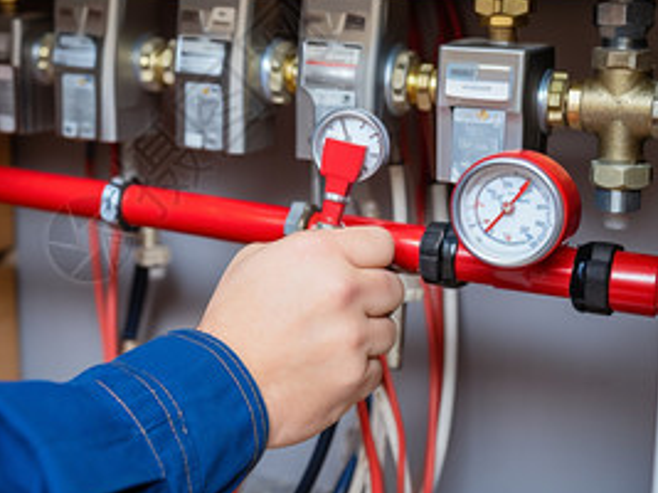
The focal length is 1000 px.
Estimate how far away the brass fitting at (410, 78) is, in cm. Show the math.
Edge pixels: (399, 49), (399, 116)
Actual span ≈ 4.8 cm
Apparent span = 116 − 49 = 67 px
Depth = focal length × actual span ÷ apparent span = 1000 × 4.8 ÷ 67 = 71.6 cm
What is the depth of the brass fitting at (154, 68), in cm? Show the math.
Edge pixels: (154, 37), (154, 92)
Actual span ≈ 4.7 cm
Apparent span = 92 − 37 = 55 px
Depth = focal length × actual span ÷ apparent span = 1000 × 4.7 ÷ 55 = 85.5 cm
